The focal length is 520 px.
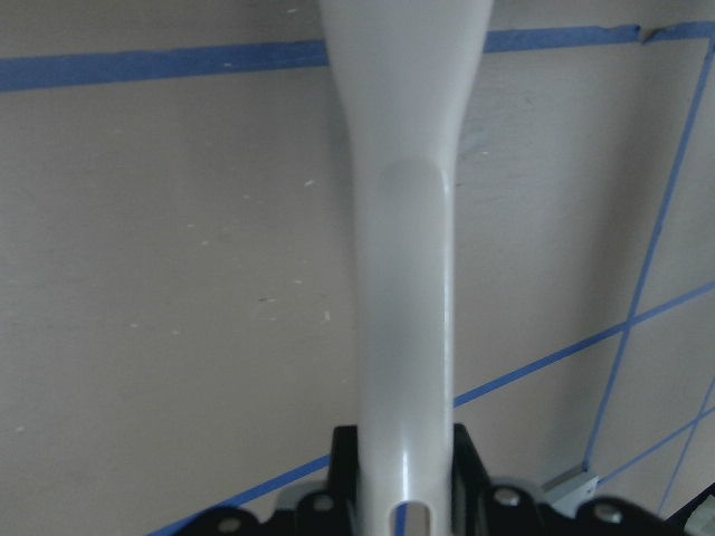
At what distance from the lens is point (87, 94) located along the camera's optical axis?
17.9 centimetres

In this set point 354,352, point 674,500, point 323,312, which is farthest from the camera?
point 674,500

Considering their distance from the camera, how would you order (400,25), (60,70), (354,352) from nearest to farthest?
(400,25), (60,70), (354,352)

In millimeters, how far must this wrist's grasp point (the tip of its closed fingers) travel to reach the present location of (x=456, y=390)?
216

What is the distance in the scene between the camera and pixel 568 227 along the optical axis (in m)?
0.351

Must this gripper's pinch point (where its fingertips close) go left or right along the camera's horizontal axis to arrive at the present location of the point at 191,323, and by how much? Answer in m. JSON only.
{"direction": "left", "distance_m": 0.089}

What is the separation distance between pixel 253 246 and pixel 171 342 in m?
0.058

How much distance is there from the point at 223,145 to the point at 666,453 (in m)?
0.701

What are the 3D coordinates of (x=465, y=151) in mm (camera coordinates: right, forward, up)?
(57, 276, 63)

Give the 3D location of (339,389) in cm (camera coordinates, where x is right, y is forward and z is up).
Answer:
(-1.2, 30.6, -7.0)

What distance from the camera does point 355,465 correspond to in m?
0.134

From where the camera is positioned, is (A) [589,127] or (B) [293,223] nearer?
(B) [293,223]

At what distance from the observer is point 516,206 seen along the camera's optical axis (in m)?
0.315

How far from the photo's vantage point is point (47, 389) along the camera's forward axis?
21.7cm

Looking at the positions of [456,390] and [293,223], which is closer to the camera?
[293,223]

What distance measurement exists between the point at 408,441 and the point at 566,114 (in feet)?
0.812

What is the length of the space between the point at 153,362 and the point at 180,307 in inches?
1.15

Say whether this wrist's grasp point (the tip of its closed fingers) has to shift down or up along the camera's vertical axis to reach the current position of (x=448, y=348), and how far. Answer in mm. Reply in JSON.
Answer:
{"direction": "up", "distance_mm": 39}

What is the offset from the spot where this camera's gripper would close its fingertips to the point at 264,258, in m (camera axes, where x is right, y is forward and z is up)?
(-0.056, 0.082, 0.063)

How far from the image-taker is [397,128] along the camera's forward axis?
111 millimetres

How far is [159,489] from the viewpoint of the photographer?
0.270 m

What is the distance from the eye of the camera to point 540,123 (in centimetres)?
29.5

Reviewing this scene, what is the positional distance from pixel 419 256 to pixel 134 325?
0.515ft

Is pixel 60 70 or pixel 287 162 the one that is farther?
pixel 287 162

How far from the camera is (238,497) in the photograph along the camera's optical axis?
30.3 centimetres

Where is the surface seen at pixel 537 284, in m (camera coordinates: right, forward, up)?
(0.125, 0.362, -0.010)

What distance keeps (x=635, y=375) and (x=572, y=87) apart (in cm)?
33.5
